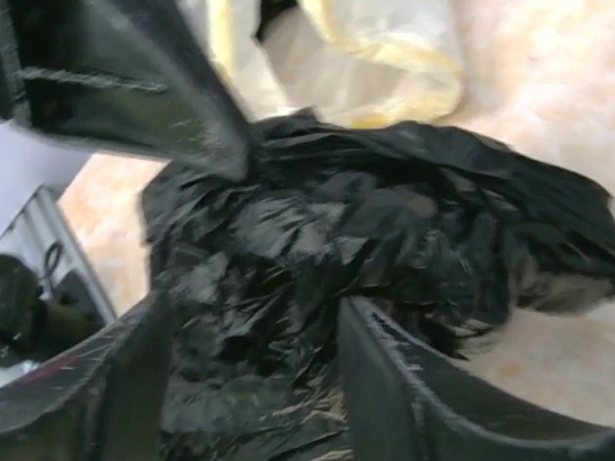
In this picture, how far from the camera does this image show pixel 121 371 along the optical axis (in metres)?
0.09

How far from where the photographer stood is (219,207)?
0.599 ft

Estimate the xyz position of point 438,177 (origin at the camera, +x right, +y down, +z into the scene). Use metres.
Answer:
(0.040, -0.016, 0.179)

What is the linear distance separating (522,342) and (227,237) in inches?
9.31

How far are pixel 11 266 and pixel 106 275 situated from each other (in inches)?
5.08

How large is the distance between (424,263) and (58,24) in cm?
13.5

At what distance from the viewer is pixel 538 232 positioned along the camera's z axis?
17.9cm

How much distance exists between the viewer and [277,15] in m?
0.62

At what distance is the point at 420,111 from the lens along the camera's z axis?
1.444ft

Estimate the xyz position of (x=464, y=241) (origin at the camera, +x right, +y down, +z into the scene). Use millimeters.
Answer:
(47, 3, 173)

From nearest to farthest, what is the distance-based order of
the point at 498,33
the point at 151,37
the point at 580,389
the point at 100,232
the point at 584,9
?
the point at 151,37 → the point at 580,389 → the point at 584,9 → the point at 498,33 → the point at 100,232

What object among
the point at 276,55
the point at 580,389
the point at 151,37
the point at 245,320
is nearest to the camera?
the point at 151,37

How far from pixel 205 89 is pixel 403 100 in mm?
308

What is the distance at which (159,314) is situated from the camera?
12.4 centimetres

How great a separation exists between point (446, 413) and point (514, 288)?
0.12 meters

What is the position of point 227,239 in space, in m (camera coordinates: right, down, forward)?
(-0.026, 0.003, 0.179)

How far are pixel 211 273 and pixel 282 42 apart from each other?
1.528ft

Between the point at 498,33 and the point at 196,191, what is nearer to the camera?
the point at 196,191

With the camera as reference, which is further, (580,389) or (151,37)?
(580,389)

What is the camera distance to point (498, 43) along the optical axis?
0.45 m

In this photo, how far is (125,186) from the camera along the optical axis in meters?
0.66

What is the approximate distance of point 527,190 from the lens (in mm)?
179
